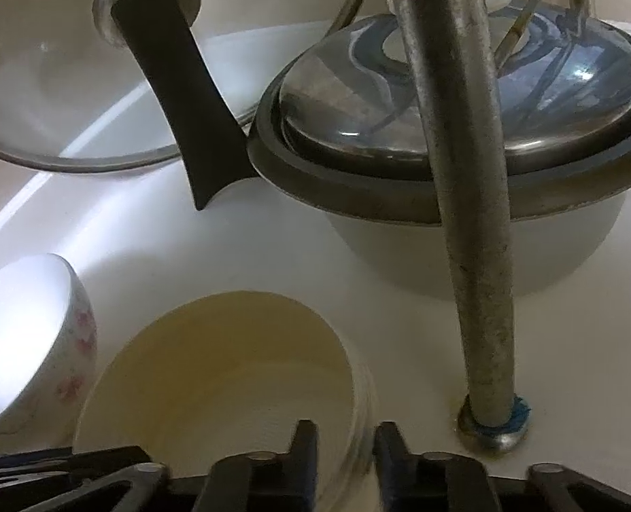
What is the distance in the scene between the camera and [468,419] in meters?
0.179

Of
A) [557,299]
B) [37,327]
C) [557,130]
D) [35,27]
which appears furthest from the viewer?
[35,27]

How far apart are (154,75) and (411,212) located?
0.197 m

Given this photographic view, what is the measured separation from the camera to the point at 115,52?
40.5 centimetres

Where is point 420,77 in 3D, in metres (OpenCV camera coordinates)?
(0.019, -0.034, 0.090)

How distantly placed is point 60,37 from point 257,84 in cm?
18.1

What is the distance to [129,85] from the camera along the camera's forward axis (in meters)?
0.426

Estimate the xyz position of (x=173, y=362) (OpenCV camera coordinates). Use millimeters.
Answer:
(-54, 40, 187)

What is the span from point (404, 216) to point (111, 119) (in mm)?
338

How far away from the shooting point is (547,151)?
153mm

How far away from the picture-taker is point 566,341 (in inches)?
7.82

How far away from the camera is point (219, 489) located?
78 millimetres

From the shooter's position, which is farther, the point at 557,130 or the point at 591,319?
the point at 591,319

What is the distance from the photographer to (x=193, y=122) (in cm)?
30.7

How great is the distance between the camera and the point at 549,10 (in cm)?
20.7

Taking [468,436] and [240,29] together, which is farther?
[240,29]

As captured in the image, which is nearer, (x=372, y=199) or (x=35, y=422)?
(x=372, y=199)

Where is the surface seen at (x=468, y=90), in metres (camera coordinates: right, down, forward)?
(0.028, -0.031, 0.088)

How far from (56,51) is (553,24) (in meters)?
0.358

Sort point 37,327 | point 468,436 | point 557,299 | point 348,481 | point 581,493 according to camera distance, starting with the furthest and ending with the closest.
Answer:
point 37,327
point 557,299
point 468,436
point 348,481
point 581,493

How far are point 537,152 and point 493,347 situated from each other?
6.5 cm

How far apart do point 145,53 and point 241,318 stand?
6.96 inches

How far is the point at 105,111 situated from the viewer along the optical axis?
41.0cm
